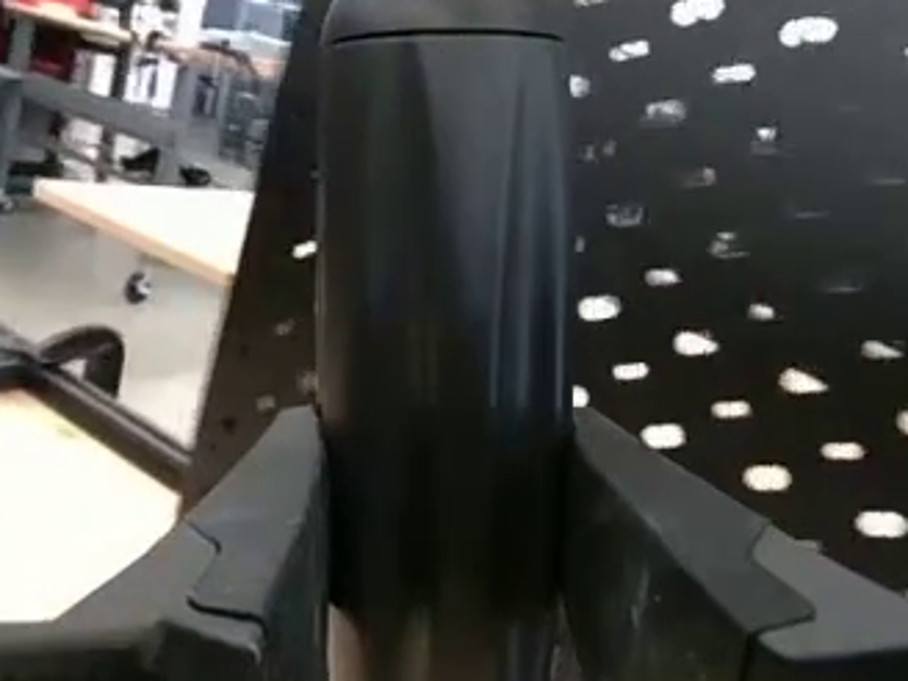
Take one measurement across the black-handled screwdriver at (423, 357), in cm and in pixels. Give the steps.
Real size ≈ 2.7 cm
Edges: (316, 357), (566, 357)
Size in the image = 566 − 316 = 250 px
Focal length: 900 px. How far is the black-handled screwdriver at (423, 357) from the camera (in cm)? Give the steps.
Depth = focal length × real size / size in the image = 900 × 2.7 / 250 = 9.7 cm
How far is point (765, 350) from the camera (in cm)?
21.4
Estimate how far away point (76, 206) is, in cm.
137.5
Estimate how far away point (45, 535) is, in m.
0.44
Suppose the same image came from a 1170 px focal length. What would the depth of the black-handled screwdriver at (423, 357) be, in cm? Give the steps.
Depth = focal length × real size / size in the image = 1170 × 2.7 / 250 = 12.6 cm
